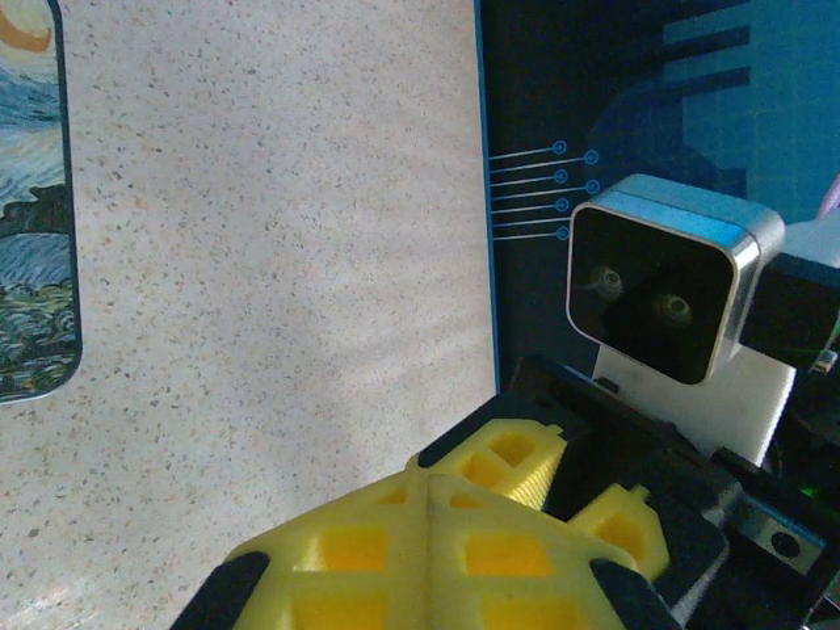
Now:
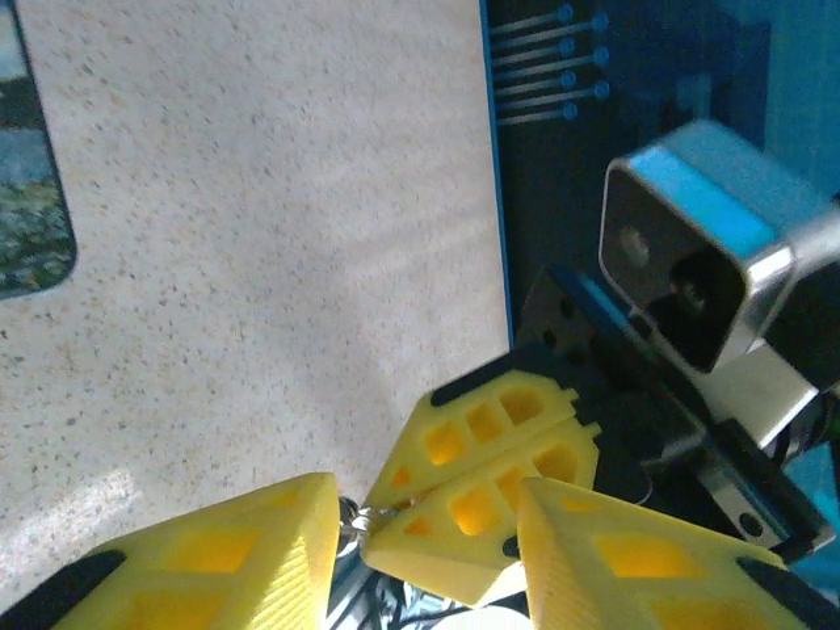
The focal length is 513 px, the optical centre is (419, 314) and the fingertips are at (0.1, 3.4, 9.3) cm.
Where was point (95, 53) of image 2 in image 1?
[127, 161]
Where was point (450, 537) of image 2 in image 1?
out of view
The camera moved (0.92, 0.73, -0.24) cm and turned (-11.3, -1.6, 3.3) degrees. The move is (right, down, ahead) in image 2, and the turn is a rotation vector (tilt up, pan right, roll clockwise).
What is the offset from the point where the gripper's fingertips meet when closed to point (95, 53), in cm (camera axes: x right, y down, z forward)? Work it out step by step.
Match in image 1: (127, 161)
Lens distortion: small
With the camera's turn undone = (127, 161) rotated by (11.3, 1.6, -3.3) degrees = (112, 65)
Shift in x = 112 - 95 = 17 px
Pixels from centre = 112 - 419 = -307 px
Depth = (focal length * move right - pixels from centre * move ahead) / shift = (513 * 0.92 - (-307) * (-0.24)) / 17 = (471.96 - 73.68) / 17 = 398.28 / 17 = 23.4 cm
Right of the camera ≈ -15.0 cm
Down from the camera ≈ -12.1 cm
From the fingertips = (right, down, depth) - fingertips = (-15.0, -12.1, 23.4) - (0.1, 3.4, 9.3) = (-15.1, -15.5, 14.1) cm
Between the fingers? no
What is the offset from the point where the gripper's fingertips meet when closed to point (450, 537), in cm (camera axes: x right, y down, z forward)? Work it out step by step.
Match in image 1: out of view, so can't triangulate
Depth by eye ≈ 12.2 cm
Right of the camera = (x - centre x) * depth / focal length = (450 - 419) * 12.2 / 513 = 0.7 cm
Down from the camera = (y - centre y) * depth / focal length = (537 - 314) * 12.2 / 513 = 5.3 cm
From the fingertips = (right, down, depth) - fingertips = (0.7, 5.3, 12.2) - (0.1, 3.4, 9.3) = (0.6, 1.9, 2.9) cm
Between the fingers? no
